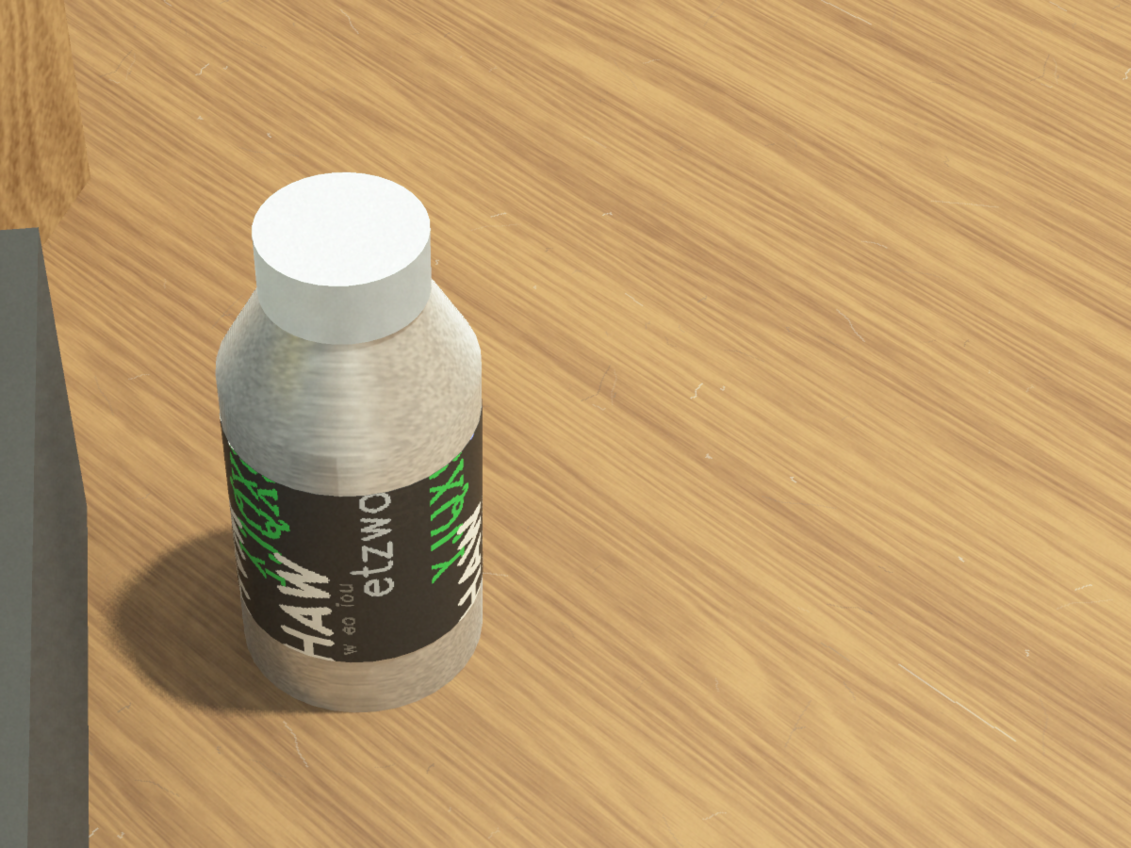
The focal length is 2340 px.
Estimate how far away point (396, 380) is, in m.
0.399
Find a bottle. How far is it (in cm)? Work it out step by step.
Pixel: (352, 450)
Edge pixels: (223, 445), (482, 439)
Size in the image = √((482 − 223)² + (445 − 439)²) = 259 px
Real size ≈ 4.6 cm
Depth = focal length × real size ÷ size in the image = 2340 × 4.6 ÷ 259 = 41.6 cm
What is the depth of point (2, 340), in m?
0.410
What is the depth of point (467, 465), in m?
0.420
